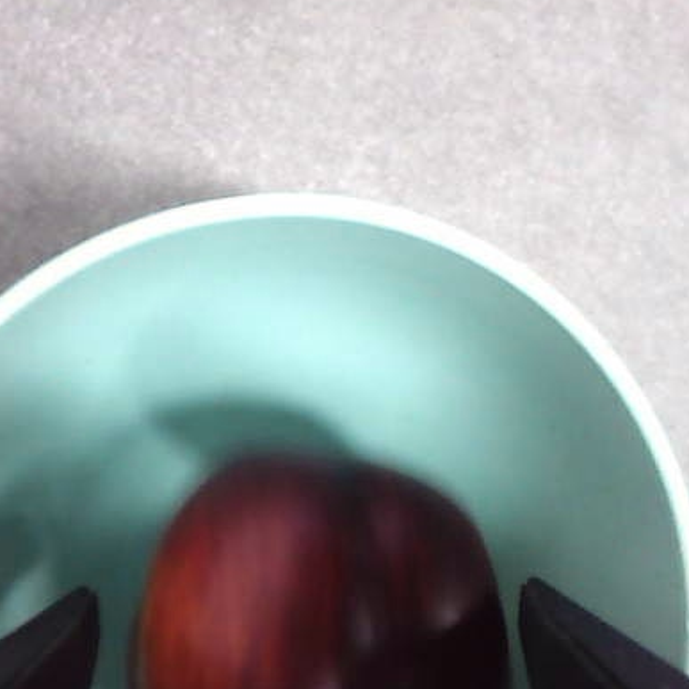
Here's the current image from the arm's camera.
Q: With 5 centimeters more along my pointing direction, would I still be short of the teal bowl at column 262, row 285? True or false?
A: False
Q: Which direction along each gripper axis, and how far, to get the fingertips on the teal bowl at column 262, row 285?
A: Move 0.4 inches left, 1.7 inches up and 1.1 inches forward.
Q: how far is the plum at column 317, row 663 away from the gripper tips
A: Around 0.8 inches, I'd say.
